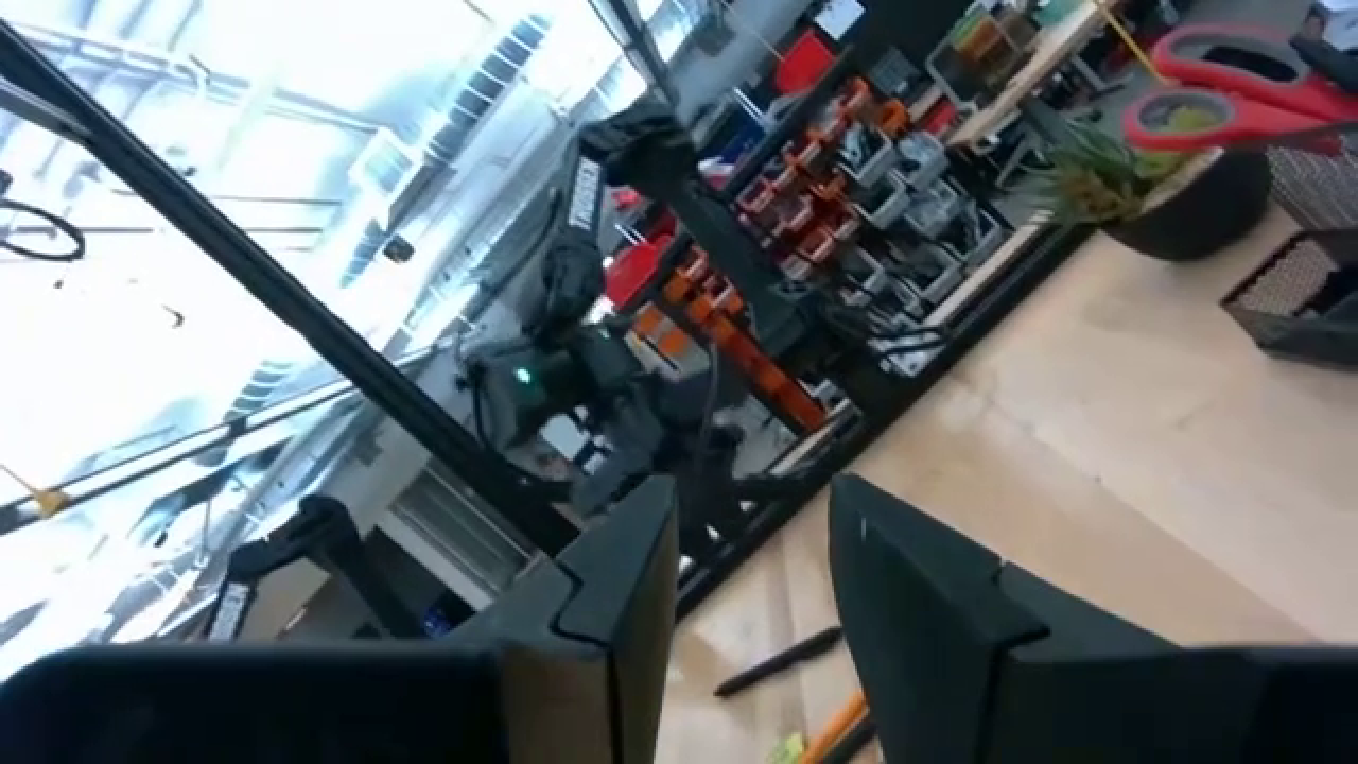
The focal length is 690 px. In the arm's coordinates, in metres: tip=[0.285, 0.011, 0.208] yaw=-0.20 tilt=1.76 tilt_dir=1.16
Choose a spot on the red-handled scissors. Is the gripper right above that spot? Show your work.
Red-handled scissors: pixel (1261, 94)
Where the gripper would land: below the image
Error right in the image ≈ 0.286 m
Error up in the image ≈ 0.227 m
Image right, in the arm's axes = (cos(yaw), sin(yaw)) = (cos(-0.20), sin(-0.20)) = (0.980, -0.199)
Image up, in the arm's axes = (-sin(yaw), cos(yaw)) = (0.199, 0.980)
Move = error right * image right + error up * image up = 0.286 * (0.980, -0.199) + 0.227 * (0.199, 0.980) = (0.325, 0.166) m
Target = tip + move = (0.285, 0.011) + (0.325, 0.166) = (0.610, 0.177) m
Distance to move = sqrt(0.325^2 + 0.166^2) = 0.365 m
Lined up (within 0.02 m)? 0.365 >= 0.02, so no
